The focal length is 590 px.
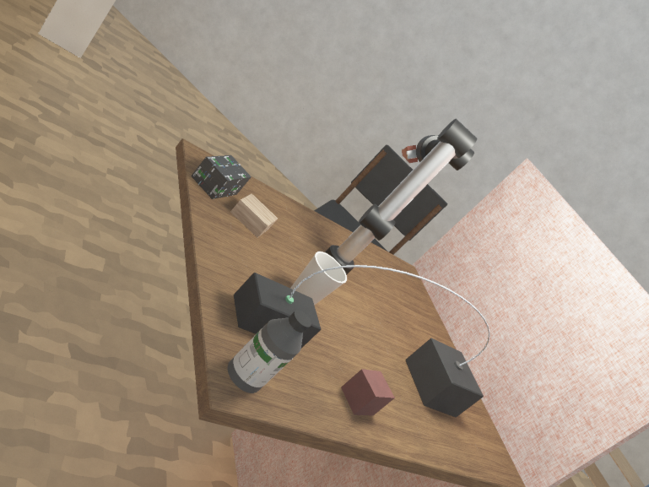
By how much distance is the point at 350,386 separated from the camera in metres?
1.01

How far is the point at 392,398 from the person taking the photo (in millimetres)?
1007

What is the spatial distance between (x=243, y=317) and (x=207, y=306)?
0.196 ft

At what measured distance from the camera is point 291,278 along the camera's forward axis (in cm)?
117.8

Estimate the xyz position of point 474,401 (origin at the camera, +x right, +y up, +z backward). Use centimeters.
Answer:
(30.4, -32.0, -120.5)

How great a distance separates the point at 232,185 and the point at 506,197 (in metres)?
0.76

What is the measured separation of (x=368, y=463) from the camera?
5.136 ft

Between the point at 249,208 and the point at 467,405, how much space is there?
594 millimetres

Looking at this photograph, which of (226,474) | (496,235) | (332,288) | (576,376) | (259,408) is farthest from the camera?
(226,474)

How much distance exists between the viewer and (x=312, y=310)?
1013mm

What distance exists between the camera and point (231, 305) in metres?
0.98

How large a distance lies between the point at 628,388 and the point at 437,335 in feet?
1.48

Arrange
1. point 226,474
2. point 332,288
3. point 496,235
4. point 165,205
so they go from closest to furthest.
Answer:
1. point 332,288
2. point 496,235
3. point 226,474
4. point 165,205

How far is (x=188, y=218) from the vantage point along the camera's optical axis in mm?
1088

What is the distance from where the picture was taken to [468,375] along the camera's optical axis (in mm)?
1222

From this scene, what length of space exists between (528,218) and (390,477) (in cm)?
73.7

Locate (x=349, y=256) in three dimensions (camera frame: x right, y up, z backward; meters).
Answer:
(0.056, -0.028, -1.313)

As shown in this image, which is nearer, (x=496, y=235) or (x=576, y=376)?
(x=576, y=376)

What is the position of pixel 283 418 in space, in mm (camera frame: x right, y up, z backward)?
(-59, -255, -866)

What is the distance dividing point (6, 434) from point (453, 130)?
135.2 cm

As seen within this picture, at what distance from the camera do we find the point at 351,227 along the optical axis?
2.94 m

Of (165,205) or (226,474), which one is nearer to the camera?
(226,474)
